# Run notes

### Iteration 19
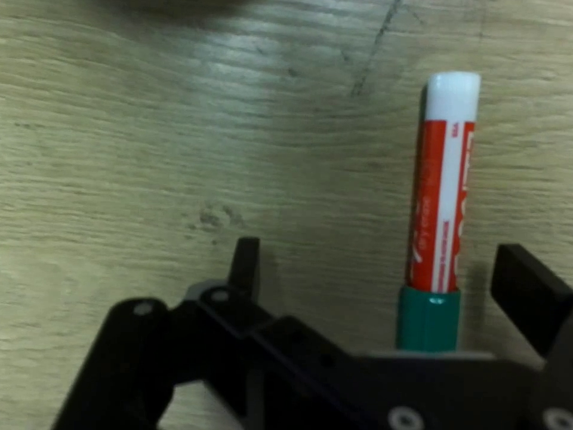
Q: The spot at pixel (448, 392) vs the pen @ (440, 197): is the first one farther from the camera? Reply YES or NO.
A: NO.

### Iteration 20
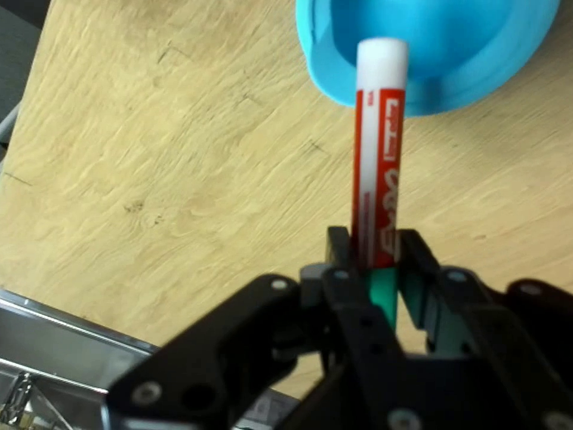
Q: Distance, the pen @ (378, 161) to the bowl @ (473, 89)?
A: 6.9 cm.
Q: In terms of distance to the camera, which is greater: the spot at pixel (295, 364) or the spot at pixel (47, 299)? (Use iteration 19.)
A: The spot at pixel (47, 299).
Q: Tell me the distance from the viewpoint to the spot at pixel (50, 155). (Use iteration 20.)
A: 38.8 cm.
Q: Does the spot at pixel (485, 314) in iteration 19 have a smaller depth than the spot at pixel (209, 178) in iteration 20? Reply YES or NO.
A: YES.
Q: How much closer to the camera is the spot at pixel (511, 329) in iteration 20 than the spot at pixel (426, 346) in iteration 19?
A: 7.0 cm.
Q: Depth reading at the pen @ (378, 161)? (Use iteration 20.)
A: 15.2 cm.
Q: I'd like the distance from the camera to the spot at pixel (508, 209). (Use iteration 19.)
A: 17.6 cm.
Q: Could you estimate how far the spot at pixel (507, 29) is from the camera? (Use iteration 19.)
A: 17.1 cm.
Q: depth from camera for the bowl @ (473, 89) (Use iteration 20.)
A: 18.7 cm.
